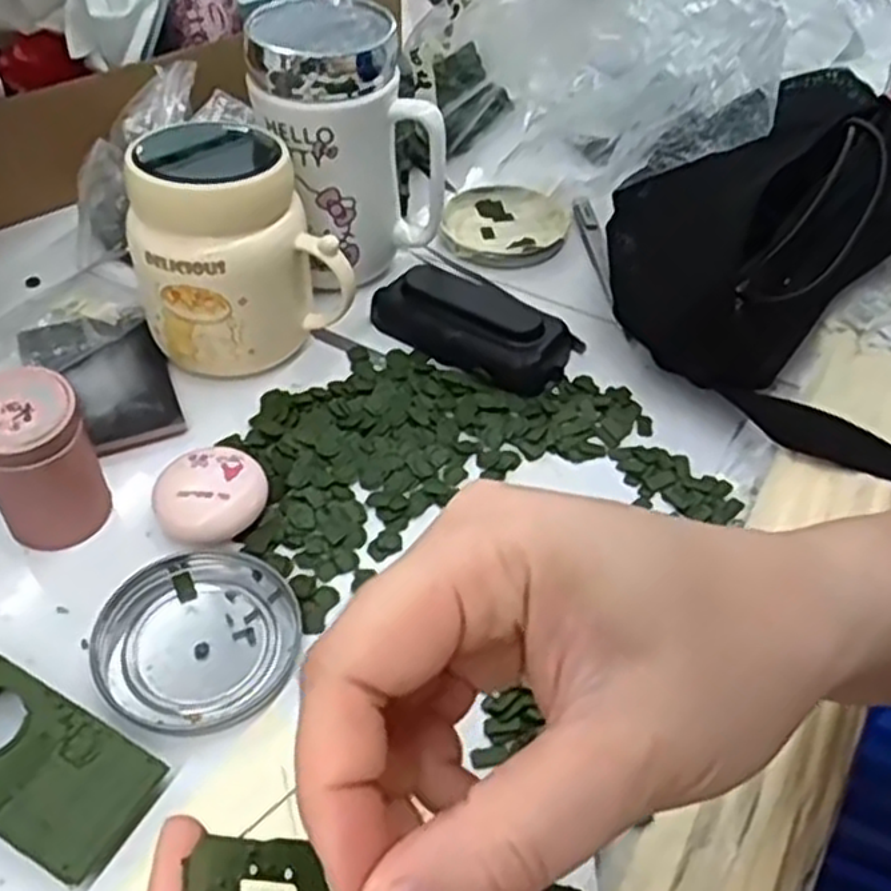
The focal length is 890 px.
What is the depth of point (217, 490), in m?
0.385
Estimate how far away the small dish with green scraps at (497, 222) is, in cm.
56.3
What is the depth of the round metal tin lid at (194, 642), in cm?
35.9
